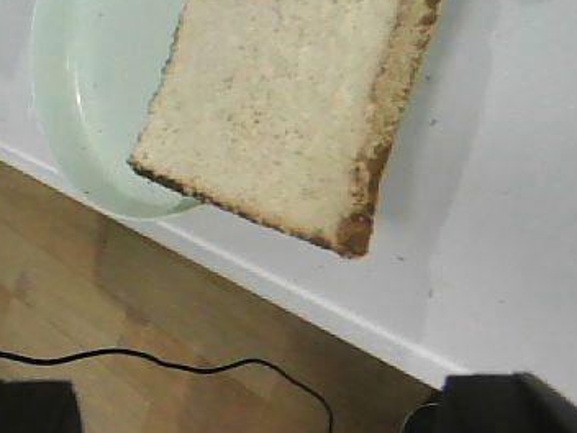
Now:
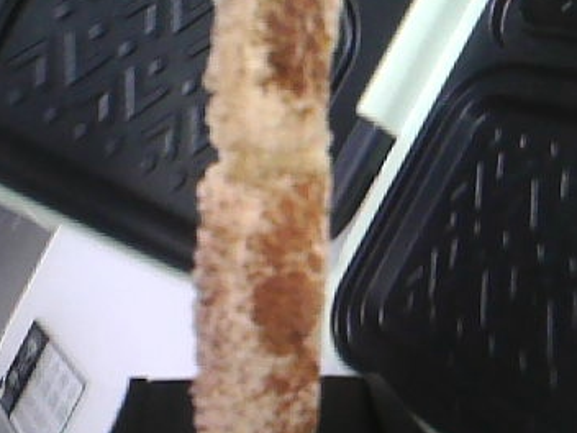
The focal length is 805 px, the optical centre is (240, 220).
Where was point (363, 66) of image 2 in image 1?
out of view
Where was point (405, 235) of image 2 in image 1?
out of view
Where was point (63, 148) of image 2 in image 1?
out of view
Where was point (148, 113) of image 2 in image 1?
out of view
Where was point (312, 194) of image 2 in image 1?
moved
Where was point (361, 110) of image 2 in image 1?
out of view
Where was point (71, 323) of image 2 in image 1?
out of view
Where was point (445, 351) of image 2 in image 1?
out of view
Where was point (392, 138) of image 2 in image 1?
out of view
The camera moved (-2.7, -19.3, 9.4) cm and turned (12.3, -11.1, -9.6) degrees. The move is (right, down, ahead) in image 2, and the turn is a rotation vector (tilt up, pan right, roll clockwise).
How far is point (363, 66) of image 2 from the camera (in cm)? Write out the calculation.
In image 1: out of view, so can't triangulate
Depth ≈ 32.4 cm
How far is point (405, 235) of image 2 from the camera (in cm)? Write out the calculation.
In image 1: out of view, so can't triangulate
Depth ≈ 30.7 cm
